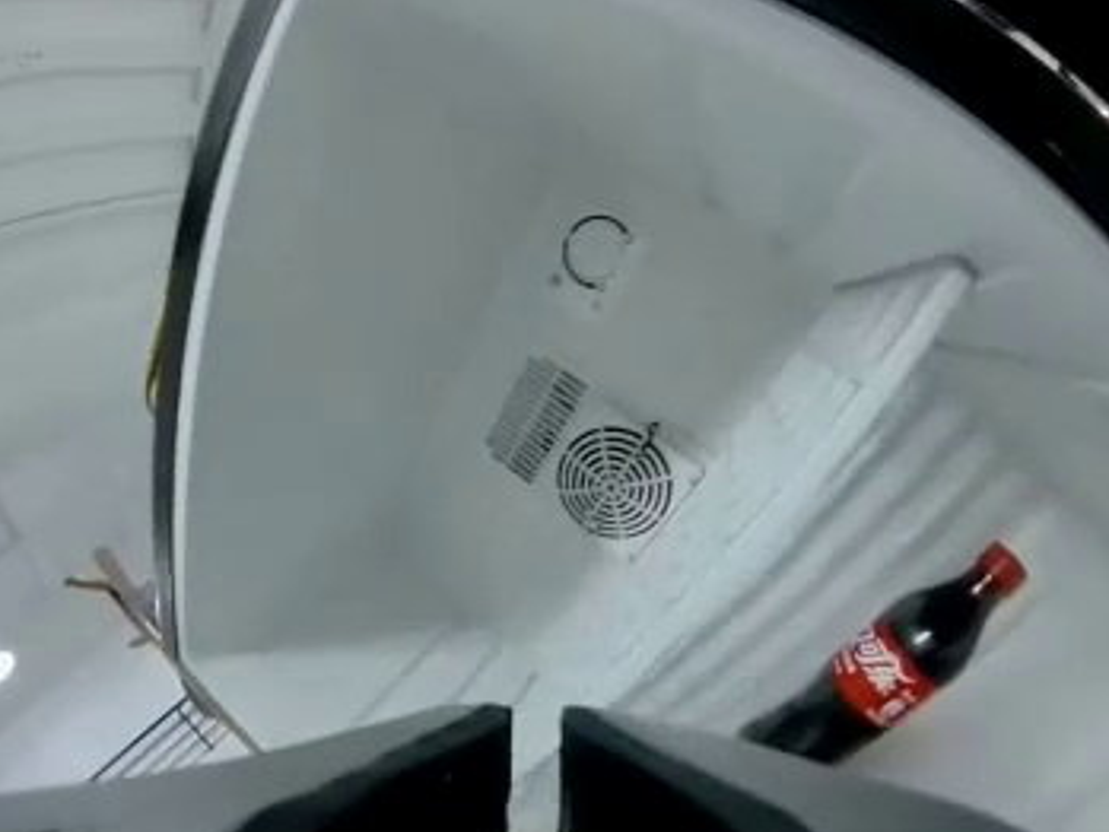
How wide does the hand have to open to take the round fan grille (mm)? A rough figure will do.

About 85mm.

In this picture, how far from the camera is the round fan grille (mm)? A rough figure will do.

About 327mm.

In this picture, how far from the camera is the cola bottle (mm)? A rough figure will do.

About 231mm.

